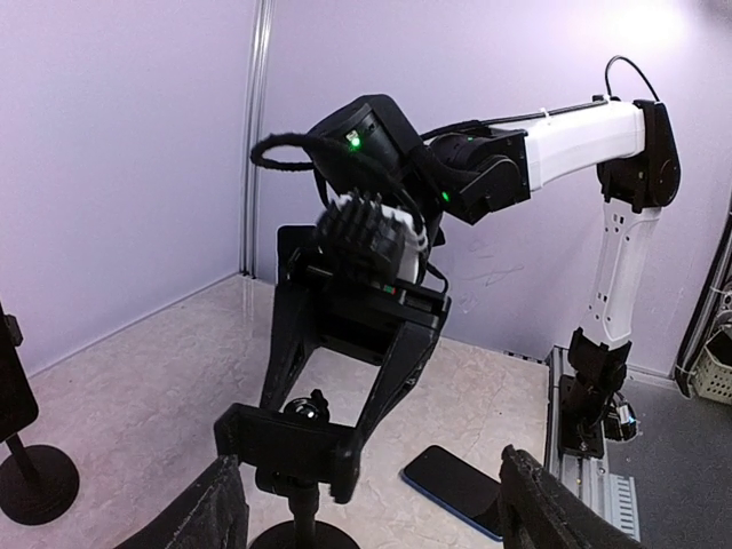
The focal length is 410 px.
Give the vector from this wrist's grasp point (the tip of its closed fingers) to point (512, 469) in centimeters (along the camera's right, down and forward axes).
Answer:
(3.4, -0.4, -0.9)

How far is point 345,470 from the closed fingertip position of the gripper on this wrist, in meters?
0.091

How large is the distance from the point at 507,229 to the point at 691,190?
372mm

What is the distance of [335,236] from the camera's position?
16.1cm

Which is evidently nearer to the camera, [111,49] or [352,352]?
[352,352]

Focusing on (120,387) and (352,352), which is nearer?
(352,352)

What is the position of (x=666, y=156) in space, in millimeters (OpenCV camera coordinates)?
(329, -131, 347)

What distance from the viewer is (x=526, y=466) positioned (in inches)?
3.17

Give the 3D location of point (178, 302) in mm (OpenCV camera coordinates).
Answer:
(-377, 54, 749)

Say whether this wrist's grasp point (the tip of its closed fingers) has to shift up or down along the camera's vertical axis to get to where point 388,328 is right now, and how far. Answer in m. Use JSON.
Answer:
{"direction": "up", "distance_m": 0.020}

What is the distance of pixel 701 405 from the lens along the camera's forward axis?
561mm

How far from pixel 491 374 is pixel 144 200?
688 millimetres

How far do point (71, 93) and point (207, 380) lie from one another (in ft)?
1.601

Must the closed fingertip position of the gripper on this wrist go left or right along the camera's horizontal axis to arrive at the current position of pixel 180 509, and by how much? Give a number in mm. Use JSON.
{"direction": "left", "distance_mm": 39}

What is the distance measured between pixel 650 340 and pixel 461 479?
0.525 metres

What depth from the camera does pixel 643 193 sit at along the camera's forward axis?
0.372m

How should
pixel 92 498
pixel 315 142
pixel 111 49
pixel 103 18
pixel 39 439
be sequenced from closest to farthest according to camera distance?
pixel 315 142, pixel 92 498, pixel 39 439, pixel 103 18, pixel 111 49

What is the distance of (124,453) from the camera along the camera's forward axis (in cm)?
38.8

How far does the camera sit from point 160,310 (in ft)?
2.404

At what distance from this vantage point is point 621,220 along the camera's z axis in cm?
41.5

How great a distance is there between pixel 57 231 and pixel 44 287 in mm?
91

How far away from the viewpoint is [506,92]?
0.642 m

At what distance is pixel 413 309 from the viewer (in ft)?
0.738

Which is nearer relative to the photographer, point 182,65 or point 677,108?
point 677,108

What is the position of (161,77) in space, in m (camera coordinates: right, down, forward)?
(-0.369, -0.356, 0.602)

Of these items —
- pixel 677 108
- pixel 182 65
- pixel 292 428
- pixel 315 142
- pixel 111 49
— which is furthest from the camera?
pixel 182 65

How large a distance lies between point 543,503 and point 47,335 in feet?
2.344
